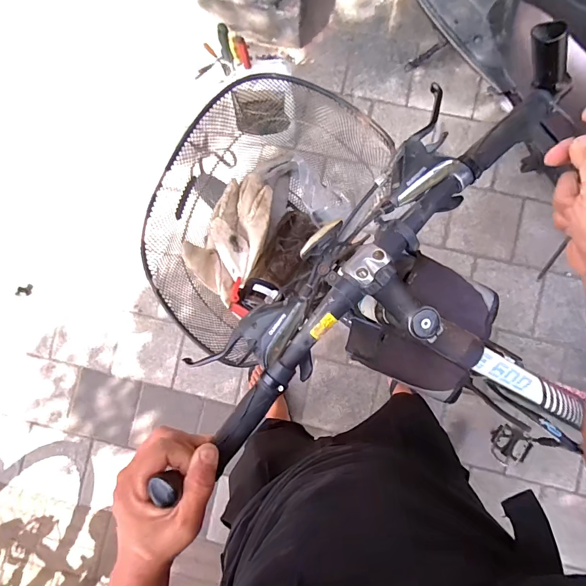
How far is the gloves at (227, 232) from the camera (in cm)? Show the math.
Edges: (272, 190), (200, 282)
Real size ≈ 18.6 cm
Apparent size = √((272 - 200)² + (282 - 190)²) = 117 px
Focal length ≈ 360 px
Depth = focal length · real size / apparent size = 360 · 18.6 / 117 = 57.2 cm
